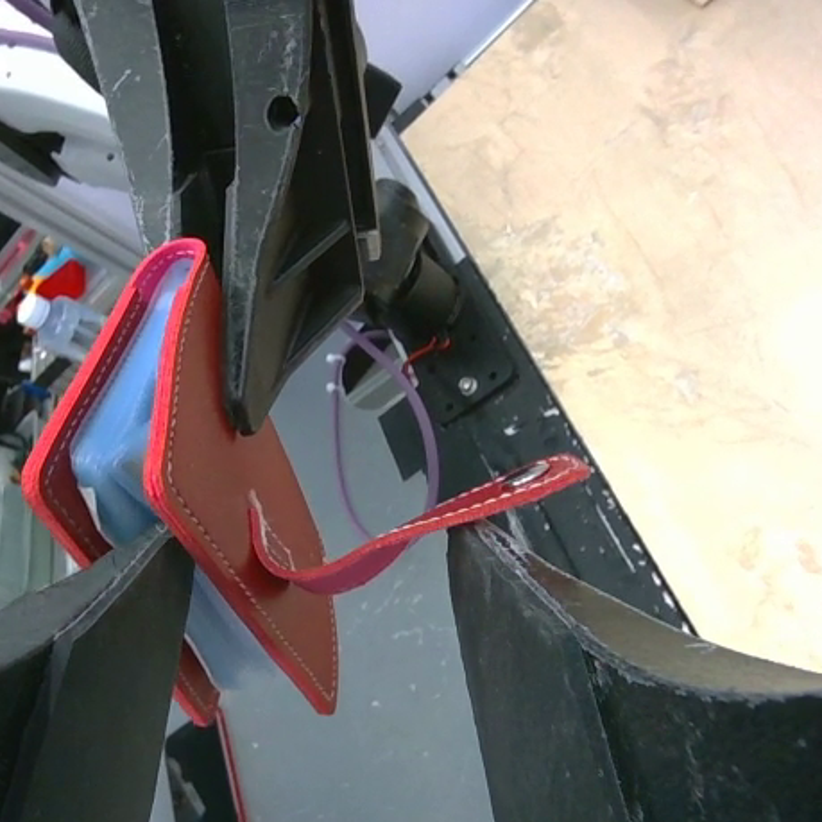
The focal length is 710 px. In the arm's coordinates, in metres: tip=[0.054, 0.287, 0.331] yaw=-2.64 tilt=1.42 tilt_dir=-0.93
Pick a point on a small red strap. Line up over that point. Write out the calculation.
Small red strap: pixel (269, 554)
Spot straight below the gripper: (315, 525)
Error right in the picture ≈ -0.020 m
Error up in the picture ≈ -0.001 m
Picture right, in the arm's axes = (cos(yaw), sin(yaw)) = (cos(-2.64), sin(-2.64)) = (-0.877, -0.481)
Picture up, in the arm's axes = (-sin(yaw), cos(yaw)) = (0.481, -0.877)
Move = error right · picture right + error up · picture up = -0.020 · (-0.877, -0.481) + (-0.001) · (0.481, -0.877) = (0.017, 0.010) m
Target = tip + move = (0.054, 0.287) + (0.017, 0.010) = (0.071, 0.297) m
Distance to move = √(0.017² + 0.010²) = 0.01972 m
Lined up already (within 0.02 m)? 0.01972 < 0.02, so yes
